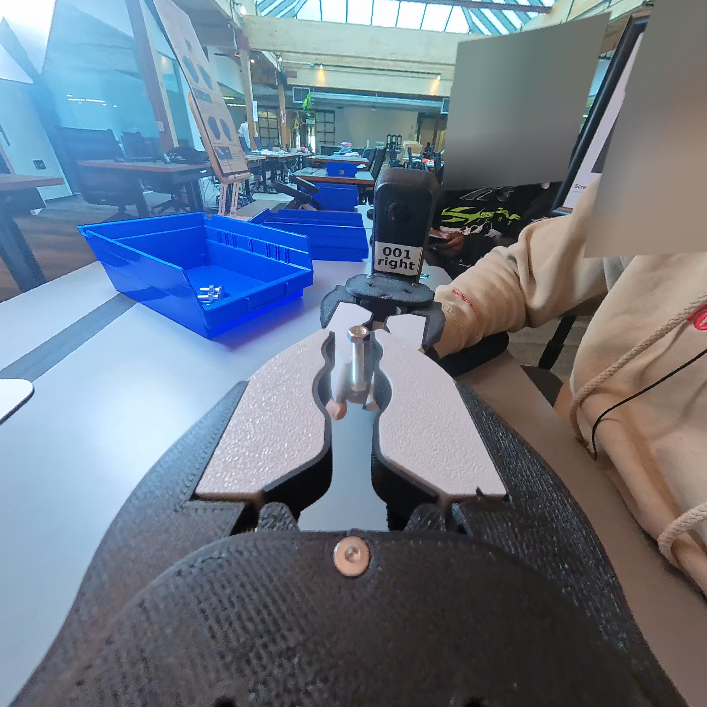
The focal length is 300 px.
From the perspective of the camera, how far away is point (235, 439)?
2.96 inches

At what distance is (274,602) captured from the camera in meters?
0.044

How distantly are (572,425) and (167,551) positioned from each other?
34.8cm

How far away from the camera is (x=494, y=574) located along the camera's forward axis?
0.048 metres

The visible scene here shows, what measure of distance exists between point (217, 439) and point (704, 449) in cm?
29.9

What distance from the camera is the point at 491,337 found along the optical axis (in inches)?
16.50

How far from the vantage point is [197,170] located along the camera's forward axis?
3093 millimetres

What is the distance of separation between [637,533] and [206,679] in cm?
30.5

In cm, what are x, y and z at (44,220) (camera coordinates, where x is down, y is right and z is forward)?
(-162.3, -378.5, 362.8)

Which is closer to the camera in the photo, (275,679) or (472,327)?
(275,679)

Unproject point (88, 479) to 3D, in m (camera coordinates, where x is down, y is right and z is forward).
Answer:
(0.098, -0.206, 0.231)

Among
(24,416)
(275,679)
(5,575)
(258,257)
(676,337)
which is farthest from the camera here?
(258,257)

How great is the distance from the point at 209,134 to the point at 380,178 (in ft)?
3.250

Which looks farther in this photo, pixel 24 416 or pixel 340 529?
pixel 24 416

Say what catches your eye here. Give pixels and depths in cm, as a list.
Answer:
- nut (359, 335): 14.6 cm
- grey table (115, 401): 29.9 cm
- blue bin (199, 267): 61.7 cm

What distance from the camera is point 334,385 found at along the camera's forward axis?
16.0 centimetres

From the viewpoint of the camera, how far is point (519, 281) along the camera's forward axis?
0.403m

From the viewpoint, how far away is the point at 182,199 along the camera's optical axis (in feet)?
13.475
